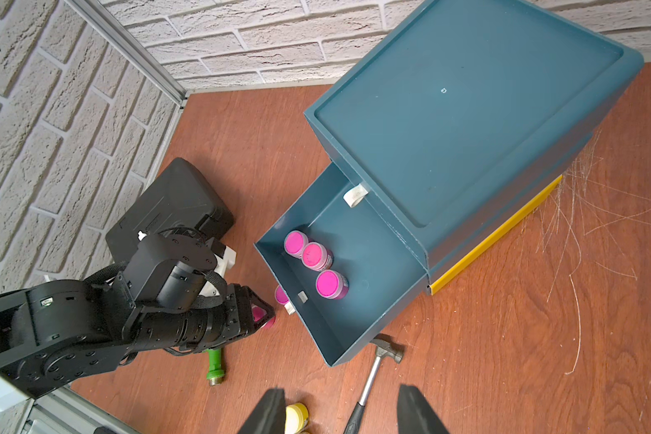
**Should the end effector go left or right so it's aligned with the hammer?**
right

**The hammer — how far ahead of the fingertips along the approach axis (meters)? Roughly is fine. Just the number.**
0.23

